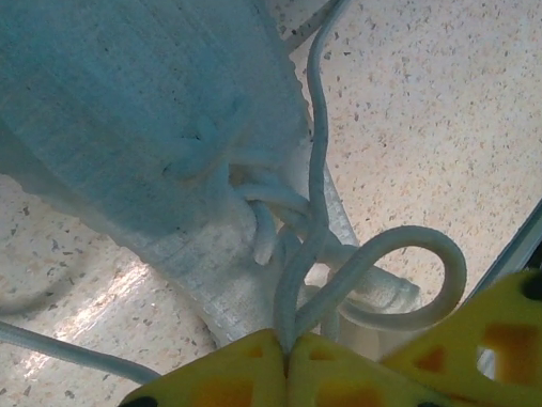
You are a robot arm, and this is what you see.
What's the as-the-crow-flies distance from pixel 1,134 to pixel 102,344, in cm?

8.6 cm

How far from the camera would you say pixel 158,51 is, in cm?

11.4 cm

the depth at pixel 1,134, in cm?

10.1 cm

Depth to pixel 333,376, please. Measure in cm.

7.1 cm

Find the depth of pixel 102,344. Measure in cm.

15.3 cm

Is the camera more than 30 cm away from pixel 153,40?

Nope

